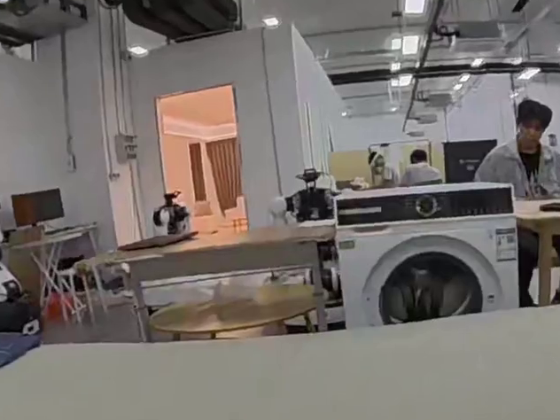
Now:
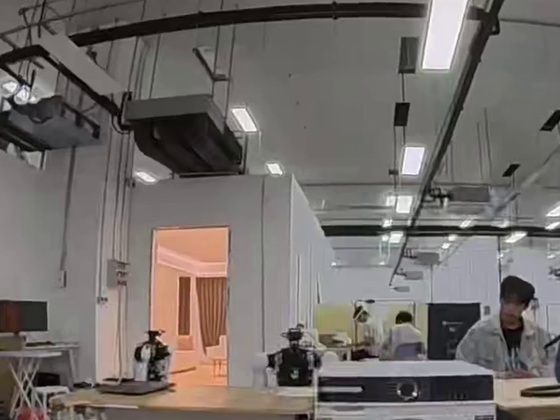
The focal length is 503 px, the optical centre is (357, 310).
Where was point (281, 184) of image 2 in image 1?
[281, 34]
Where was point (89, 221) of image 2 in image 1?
[89, 101]
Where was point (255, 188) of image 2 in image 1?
[255, 41]
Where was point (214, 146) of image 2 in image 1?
[207, 6]
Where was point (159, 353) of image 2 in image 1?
[177, 214]
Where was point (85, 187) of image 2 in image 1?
[80, 69]
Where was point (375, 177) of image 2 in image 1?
[378, 21]
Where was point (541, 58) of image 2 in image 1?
out of view
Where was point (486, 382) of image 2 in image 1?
[504, 195]
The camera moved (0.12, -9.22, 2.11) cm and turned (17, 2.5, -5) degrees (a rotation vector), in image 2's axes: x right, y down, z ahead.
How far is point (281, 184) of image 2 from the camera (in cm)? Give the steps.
Same point in image 1: (281, 34)
Lens distortion: too large to triangulate
Depth ≈ 671.3 cm
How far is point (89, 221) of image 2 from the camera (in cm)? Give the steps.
Same point in image 1: (89, 101)
Lens distortion: too large to triangulate
Depth ≈ 585.1 cm
